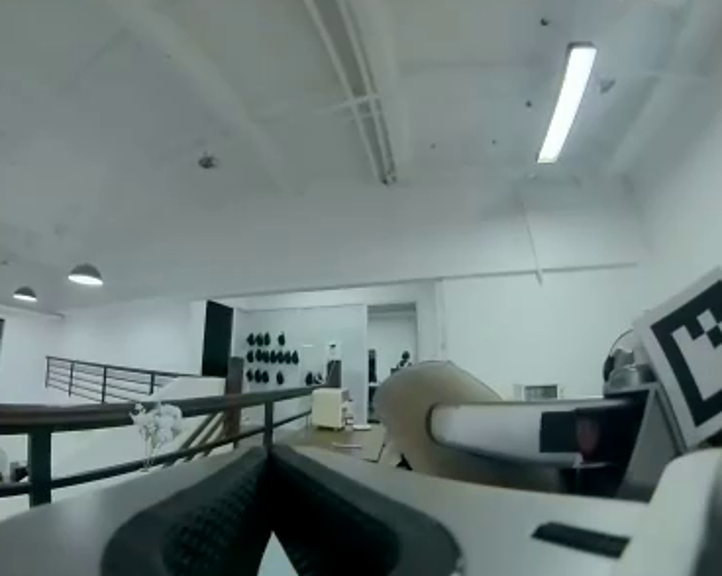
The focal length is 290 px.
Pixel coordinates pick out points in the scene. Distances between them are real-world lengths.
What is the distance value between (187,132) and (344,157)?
1819mm

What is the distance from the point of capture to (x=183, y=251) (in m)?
3.940

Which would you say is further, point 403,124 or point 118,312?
point 118,312

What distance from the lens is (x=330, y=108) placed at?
218.1 cm

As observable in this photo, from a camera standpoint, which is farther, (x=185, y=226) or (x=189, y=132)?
(x=185, y=226)

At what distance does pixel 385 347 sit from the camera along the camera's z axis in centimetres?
593.7

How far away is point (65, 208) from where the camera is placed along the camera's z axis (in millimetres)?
3058

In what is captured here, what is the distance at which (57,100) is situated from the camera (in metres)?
1.639

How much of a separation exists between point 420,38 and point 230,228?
10.586 feet

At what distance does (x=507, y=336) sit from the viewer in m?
3.172

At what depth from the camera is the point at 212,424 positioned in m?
3.142

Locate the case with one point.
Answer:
(440,404)

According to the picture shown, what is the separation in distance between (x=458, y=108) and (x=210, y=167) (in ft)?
7.821

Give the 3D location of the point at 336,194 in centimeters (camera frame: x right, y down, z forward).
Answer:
(-27.7, -119.5, 375.9)

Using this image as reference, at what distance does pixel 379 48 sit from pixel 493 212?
216.1 cm

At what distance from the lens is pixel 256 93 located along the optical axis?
2395mm

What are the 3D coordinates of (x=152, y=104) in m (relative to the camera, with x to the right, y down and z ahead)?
(-1.917, -1.895, 2.161)

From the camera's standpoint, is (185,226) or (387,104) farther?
(185,226)
